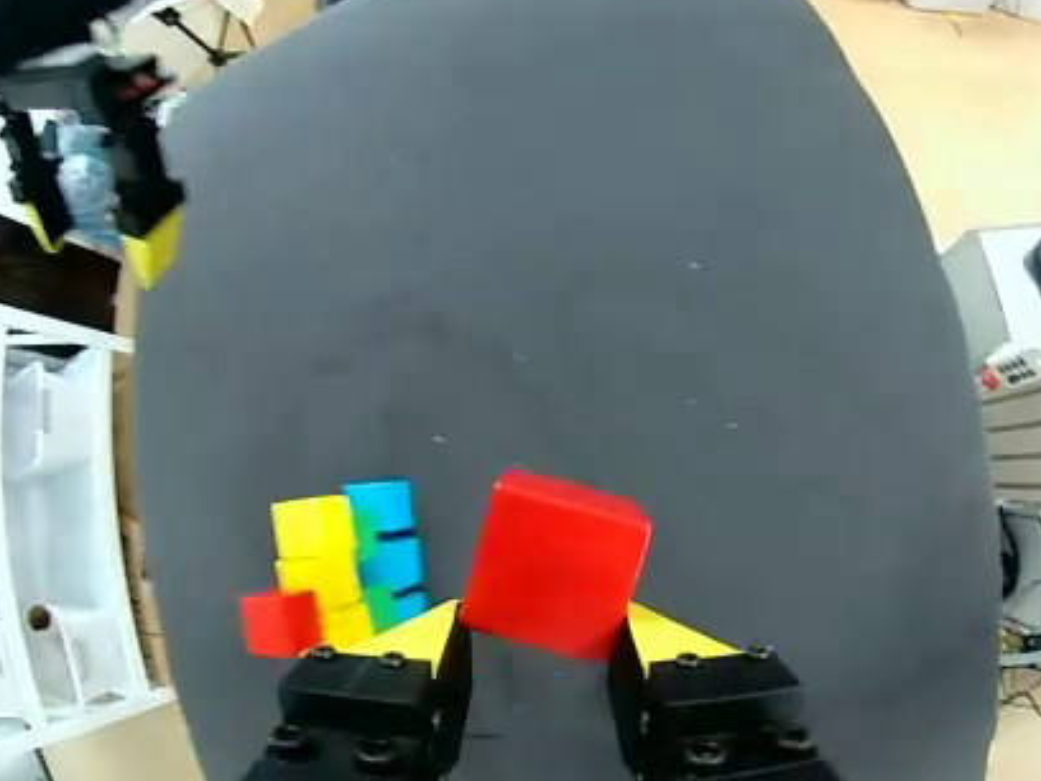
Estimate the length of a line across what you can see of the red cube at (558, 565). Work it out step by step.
Actual size ≈ 3.1 cm
Edge pixels: (478, 542), (635, 588)
Apparent size = √((635 - 478)² + (588 - 542)²) = 164 px
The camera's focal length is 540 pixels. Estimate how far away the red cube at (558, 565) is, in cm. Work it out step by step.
Depth = focal length × actual size / apparent size = 540 × 3.1 / 164 = 10.2 cm
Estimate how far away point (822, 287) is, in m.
0.29
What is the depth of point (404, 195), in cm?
36.8
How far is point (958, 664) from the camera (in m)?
0.24
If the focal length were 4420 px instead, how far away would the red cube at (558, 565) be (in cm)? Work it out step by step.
Depth = focal length × actual size / apparent size = 4420 × 3.1 / 164 = 83.5 cm
